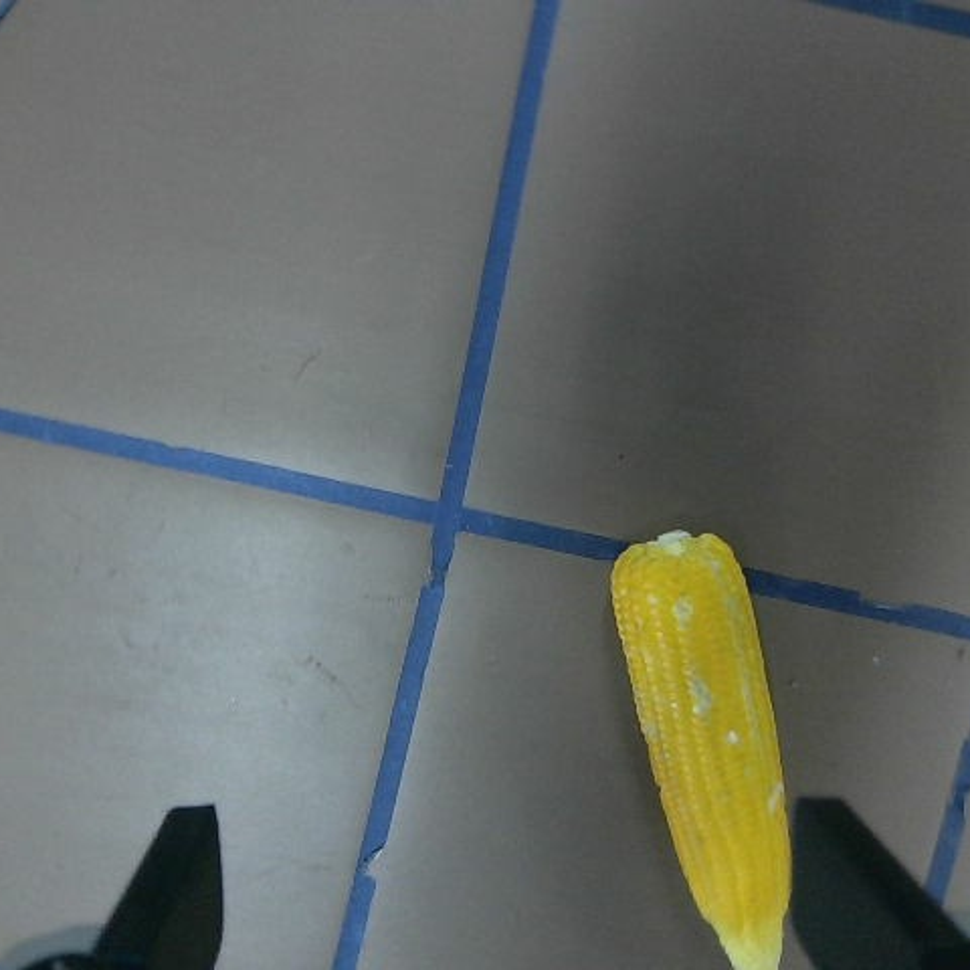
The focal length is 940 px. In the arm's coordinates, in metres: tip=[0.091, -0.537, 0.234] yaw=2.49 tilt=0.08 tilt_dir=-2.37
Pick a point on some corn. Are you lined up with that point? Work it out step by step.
Corn: at (684, 607)
Where the gripper would land: (454, 606)
Gap right in the image ≈ 0.084 m
Gap up in the image ≈ 0.006 m
Image right, in the arm's axes = (cos(yaw), sin(yaw)) = (cos(2.49), sin(2.49)) = (-0.795, 0.606)
Image up, in the arm's axes = (-sin(yaw), cos(yaw)) = (-0.606, -0.795)
Move = gap right * image right + gap up * image up = 0.084 * (-0.795, 0.606) + 0.006 * (-0.606, -0.795) = (-0.070, 0.046) m
Target = tip + move = (0.091, -0.537) + (-0.070, 0.046) = (0.021, -0.491) m
Distance to move = sqrt((-0.070)^2 + 0.046^2) = 0.084 m
Lined up (within 0.02 m)? 0.084 >= 0.02, so no
